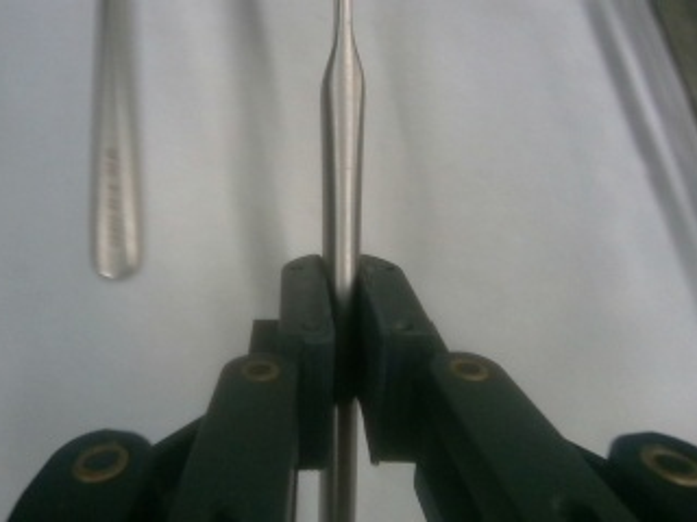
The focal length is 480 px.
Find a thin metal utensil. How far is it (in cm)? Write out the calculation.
Position in the image: (114, 155)
Opposite edges: (94, 139), (136, 139)
Span in the image = 136 - 94 = 42 px
Real span: about 1.3 cm
Depth = focal length * real span / span in the image = 480 * 1.3 / 42 = 14.9 cm
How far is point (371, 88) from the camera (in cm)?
15.8
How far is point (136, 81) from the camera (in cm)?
15.0
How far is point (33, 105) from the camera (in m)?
0.146
